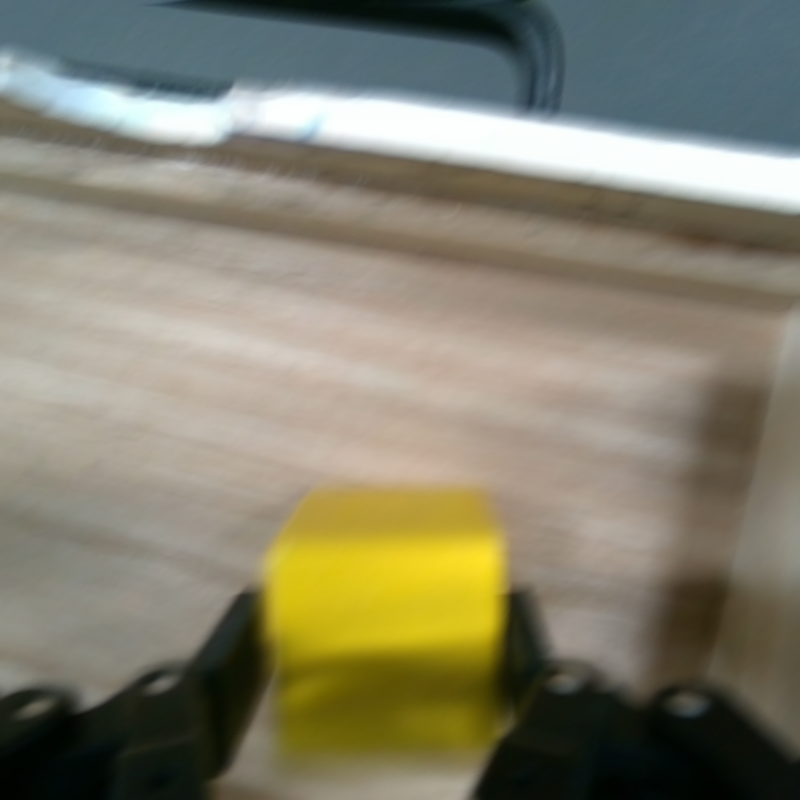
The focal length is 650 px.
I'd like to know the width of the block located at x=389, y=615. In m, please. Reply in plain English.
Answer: Around 0.050 meters, I'd say.
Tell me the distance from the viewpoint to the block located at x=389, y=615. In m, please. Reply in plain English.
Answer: 0.134 meters, roughly.
